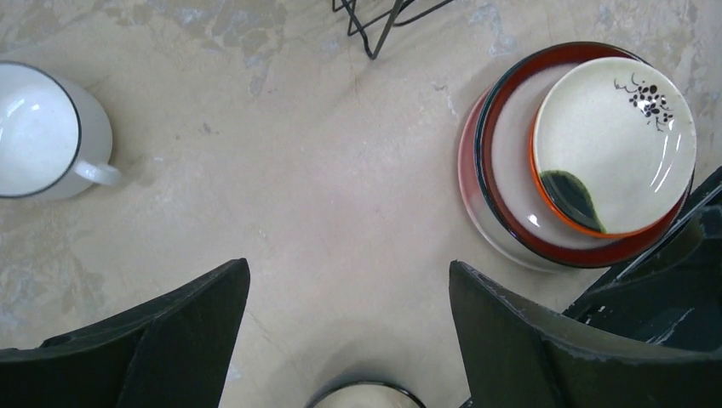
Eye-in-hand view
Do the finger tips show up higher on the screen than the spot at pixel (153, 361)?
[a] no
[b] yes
b
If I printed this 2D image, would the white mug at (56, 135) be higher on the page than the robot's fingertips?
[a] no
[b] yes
b
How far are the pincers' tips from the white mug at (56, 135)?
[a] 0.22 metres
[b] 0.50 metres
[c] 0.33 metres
c
